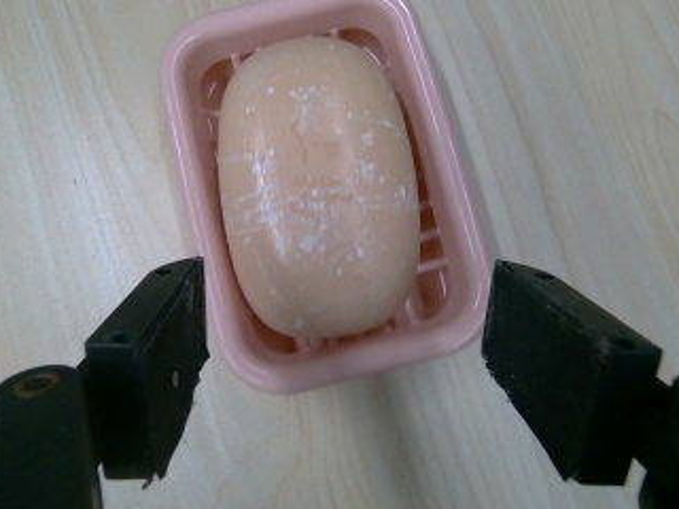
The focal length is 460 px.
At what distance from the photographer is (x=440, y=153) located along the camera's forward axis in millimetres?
139

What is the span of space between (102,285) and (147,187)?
0.040 metres

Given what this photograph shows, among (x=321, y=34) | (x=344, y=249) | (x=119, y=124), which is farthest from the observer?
(x=119, y=124)

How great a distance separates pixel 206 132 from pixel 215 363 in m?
0.080

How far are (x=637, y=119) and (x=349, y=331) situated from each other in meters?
0.136

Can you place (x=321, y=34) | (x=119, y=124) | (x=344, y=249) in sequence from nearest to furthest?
1. (x=344, y=249)
2. (x=321, y=34)
3. (x=119, y=124)

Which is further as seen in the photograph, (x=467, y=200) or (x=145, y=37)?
(x=145, y=37)

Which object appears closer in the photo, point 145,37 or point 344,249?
point 344,249

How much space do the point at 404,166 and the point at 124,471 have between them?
0.098 m

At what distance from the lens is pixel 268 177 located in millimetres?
123

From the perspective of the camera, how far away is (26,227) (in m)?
0.164

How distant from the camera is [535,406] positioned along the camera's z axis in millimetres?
83

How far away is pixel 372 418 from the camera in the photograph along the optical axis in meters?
0.161

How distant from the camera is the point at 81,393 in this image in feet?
0.197

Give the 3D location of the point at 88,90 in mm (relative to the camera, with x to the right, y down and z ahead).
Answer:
(-98, -64, 171)

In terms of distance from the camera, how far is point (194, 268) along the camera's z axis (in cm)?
8.9

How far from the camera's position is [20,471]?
4.7 centimetres

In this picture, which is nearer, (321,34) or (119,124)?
(321,34)

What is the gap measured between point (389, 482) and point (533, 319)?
0.335 ft

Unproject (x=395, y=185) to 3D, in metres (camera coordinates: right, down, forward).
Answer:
(0.015, -0.019, 0.127)

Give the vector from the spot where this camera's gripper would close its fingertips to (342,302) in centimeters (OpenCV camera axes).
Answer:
(0.2, 0.4, 1.1)

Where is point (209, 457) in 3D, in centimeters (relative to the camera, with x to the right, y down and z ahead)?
(-4.6, 7.1, 15.8)

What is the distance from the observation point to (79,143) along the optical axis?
169 mm

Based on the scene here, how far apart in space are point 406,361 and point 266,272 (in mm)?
47

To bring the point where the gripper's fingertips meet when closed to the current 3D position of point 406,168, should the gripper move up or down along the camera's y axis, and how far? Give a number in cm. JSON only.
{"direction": "up", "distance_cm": 3.2}

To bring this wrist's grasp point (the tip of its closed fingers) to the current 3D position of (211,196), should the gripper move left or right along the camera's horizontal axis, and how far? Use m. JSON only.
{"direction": "left", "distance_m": 0.037}

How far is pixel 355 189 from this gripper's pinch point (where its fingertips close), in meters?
0.028
